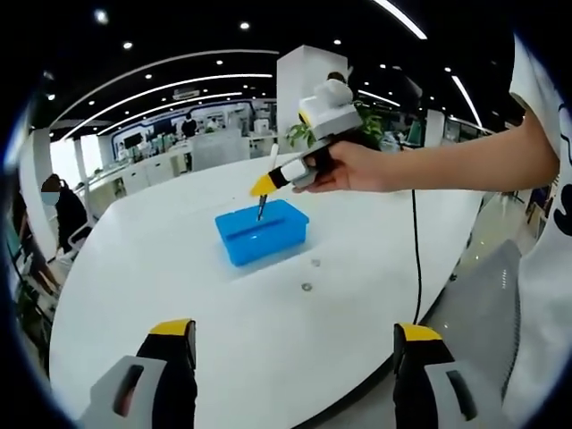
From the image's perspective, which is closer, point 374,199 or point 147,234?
point 147,234

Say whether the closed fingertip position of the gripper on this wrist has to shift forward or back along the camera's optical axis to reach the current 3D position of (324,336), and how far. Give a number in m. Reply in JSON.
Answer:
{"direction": "forward", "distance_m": 0.108}

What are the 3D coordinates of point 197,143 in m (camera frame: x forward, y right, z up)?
(1.432, -0.917, 0.820)

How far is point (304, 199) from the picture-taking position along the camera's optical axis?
1.901 ft

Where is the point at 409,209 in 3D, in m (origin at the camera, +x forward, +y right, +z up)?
(0.540, 0.374, 0.074)

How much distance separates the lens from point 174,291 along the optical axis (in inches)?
10.83

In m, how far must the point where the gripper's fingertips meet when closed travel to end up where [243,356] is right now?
0.147

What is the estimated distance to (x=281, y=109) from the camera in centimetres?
313.8

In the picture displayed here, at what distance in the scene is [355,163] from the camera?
221 millimetres

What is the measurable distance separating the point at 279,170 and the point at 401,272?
11.19 inches

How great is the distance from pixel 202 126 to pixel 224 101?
0.896 meters

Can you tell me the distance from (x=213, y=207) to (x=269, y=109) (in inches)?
199.74

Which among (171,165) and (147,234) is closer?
(147,234)

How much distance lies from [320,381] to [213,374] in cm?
13.2

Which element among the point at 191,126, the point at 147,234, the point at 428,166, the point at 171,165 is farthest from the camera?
the point at 191,126

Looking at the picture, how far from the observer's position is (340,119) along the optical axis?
0.200 m

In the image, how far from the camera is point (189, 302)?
0.261 meters

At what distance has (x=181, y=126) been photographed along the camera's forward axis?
371.8cm

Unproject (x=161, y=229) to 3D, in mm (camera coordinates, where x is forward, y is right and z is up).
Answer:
(447, -392, 8)

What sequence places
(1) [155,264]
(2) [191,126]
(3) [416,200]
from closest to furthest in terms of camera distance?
(1) [155,264] < (3) [416,200] < (2) [191,126]

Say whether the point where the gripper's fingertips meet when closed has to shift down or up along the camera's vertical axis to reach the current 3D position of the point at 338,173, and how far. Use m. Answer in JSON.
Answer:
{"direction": "up", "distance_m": 0.141}

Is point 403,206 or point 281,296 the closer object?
point 281,296

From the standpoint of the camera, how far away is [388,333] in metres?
0.216

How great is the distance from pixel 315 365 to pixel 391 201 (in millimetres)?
567

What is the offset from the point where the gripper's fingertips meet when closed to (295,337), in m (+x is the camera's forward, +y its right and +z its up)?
(0.108, -0.005, -0.081)

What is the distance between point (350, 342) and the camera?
212 millimetres

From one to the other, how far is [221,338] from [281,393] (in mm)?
111
